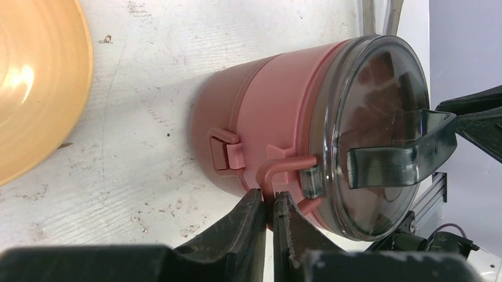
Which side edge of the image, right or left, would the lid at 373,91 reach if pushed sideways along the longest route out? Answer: left
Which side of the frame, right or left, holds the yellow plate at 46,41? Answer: left
